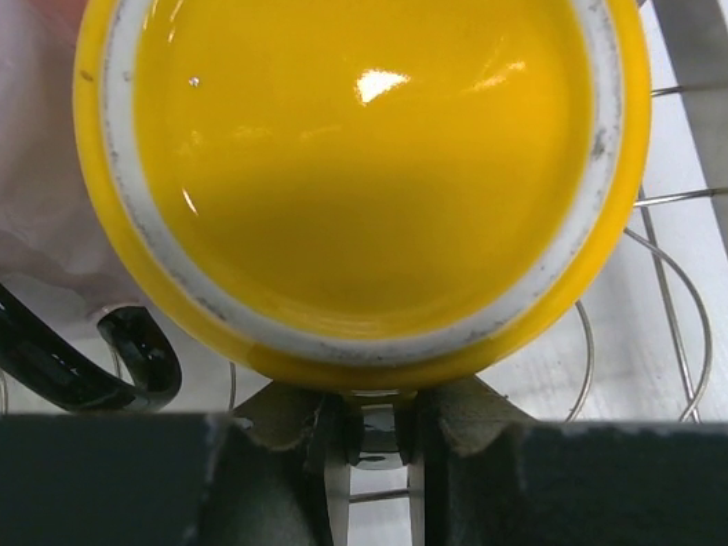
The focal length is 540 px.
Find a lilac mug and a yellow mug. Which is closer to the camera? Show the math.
Lilac mug: pixel (33, 272), depth ~ 12.0 cm
Yellow mug: pixel (364, 134), depth ~ 7.7 cm
Comparison: 7.7 < 12.0
Closer: yellow mug
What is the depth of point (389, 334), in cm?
7.7
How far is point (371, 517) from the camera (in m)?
0.20
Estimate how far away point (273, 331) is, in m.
0.08
